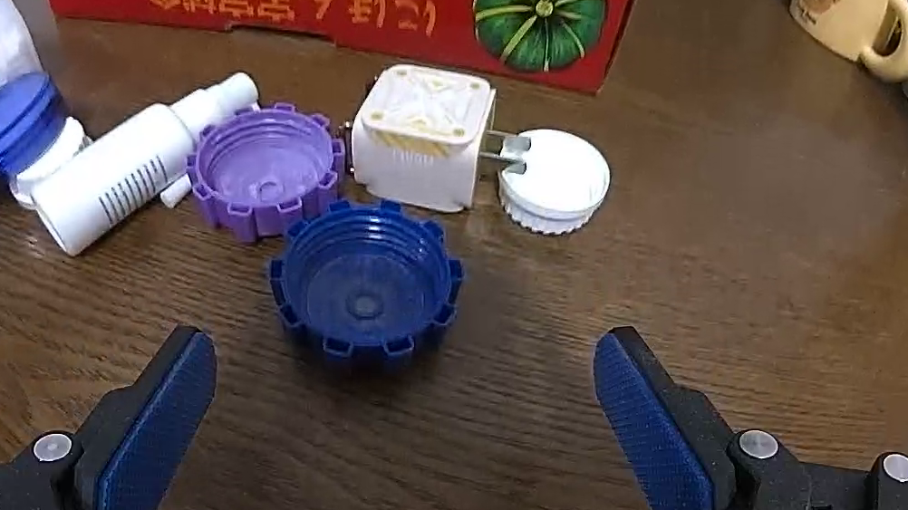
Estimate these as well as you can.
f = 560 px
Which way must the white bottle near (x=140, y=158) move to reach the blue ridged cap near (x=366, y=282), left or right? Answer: Right
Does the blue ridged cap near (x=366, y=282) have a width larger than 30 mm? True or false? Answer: True
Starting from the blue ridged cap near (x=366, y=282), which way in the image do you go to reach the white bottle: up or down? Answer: Up
